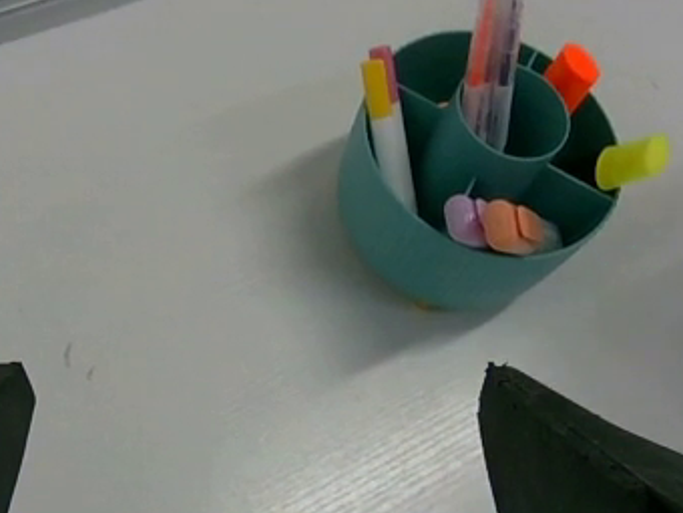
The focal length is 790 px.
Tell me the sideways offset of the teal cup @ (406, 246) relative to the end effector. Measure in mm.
Taken left-right from the claw, the teal cup @ (406, 246) is located 75 mm to the right.
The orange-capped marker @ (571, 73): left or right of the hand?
The side of the gripper that the orange-capped marker @ (571, 73) is on is the right.
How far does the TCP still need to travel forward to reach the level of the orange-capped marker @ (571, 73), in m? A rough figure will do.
Measured along the approach axis, the fingertips are short of the orange-capped marker @ (571, 73) by 0.27 m.
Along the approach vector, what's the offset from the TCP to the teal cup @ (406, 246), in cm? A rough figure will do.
Looking down the gripper's axis, the fingertips are behind the teal cup @ (406, 246) by 21 cm.
